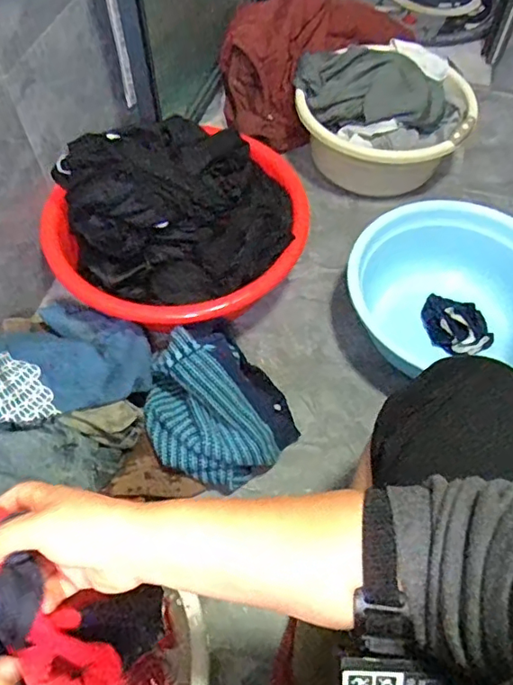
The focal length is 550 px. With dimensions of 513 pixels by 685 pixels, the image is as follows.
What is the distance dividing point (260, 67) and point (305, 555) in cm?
122.9

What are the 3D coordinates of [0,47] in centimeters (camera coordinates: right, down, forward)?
(-38.6, -44.5, 83.5)

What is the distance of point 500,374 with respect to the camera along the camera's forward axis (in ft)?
1.90

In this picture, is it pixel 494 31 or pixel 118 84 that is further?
pixel 494 31

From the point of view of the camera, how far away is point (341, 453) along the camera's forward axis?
93.6 cm

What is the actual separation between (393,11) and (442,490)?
1.78 metres

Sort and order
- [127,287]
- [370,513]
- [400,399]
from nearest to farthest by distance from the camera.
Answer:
1. [370,513]
2. [400,399]
3. [127,287]

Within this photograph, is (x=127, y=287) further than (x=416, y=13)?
No

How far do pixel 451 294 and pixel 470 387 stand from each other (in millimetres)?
529

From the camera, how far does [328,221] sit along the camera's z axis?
1.18m

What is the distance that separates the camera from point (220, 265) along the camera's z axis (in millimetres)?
934

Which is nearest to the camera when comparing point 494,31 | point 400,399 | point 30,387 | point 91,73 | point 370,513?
point 370,513

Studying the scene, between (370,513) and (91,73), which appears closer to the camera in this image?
(370,513)

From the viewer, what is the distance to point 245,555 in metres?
0.35

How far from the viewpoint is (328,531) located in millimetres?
342

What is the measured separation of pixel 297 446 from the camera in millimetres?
932

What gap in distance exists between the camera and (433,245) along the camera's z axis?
1040 mm

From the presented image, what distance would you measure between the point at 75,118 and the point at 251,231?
44.0 cm

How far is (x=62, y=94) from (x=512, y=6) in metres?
1.13

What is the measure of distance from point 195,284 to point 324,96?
0.54m

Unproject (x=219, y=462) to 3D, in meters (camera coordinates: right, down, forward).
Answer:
(-0.055, 0.178, 0.821)

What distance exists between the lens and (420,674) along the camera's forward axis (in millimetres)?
344

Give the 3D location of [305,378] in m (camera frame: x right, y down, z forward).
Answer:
(0.088, 0.065, 0.991)
